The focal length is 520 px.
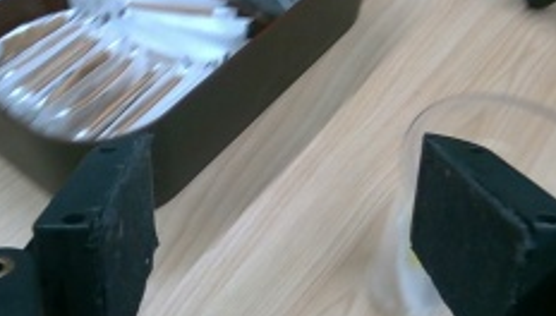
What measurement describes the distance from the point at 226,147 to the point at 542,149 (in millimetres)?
151

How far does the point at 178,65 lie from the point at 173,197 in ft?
0.215

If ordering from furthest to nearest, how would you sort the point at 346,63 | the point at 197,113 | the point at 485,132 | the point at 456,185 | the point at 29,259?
the point at 346,63
the point at 197,113
the point at 485,132
the point at 456,185
the point at 29,259

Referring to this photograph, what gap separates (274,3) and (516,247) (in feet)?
0.710

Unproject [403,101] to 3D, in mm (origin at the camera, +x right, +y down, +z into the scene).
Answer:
(75, -33, 318)

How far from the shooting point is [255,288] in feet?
0.776

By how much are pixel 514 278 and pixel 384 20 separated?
1.009 ft

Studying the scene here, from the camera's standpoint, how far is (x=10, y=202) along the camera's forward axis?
25.1cm

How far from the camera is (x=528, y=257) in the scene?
77 millimetres

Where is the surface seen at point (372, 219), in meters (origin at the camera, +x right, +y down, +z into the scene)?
(0.048, 0.031, 0.266)

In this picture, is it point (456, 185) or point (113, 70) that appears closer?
point (456, 185)

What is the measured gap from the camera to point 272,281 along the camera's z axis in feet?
0.786

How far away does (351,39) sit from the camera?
34.8cm

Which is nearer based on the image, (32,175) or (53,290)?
(53,290)

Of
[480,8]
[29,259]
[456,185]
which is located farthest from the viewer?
[480,8]

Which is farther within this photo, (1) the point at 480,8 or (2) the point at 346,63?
(1) the point at 480,8

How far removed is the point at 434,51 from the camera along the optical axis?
0.349 meters

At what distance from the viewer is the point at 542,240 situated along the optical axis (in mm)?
77

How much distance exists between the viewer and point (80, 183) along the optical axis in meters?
0.087

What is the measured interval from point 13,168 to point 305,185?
6.00 inches

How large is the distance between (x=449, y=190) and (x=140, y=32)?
0.655 feet

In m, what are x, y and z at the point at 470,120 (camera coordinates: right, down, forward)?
(0.074, -0.014, 0.207)

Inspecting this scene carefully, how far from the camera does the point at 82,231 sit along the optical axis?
73 millimetres
